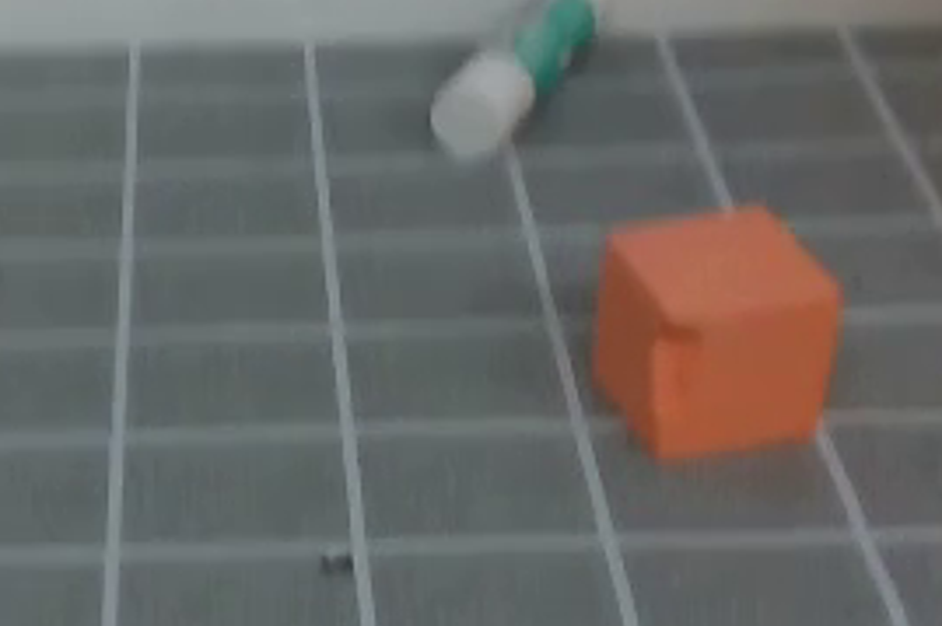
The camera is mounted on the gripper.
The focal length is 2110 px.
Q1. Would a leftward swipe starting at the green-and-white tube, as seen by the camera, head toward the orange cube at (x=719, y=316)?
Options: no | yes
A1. no

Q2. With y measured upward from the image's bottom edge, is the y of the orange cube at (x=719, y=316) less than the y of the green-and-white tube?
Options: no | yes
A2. yes

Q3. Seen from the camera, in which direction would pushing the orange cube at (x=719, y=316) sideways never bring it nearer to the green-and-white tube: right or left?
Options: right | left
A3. right

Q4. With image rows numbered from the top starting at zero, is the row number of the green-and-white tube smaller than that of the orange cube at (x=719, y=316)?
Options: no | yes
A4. yes

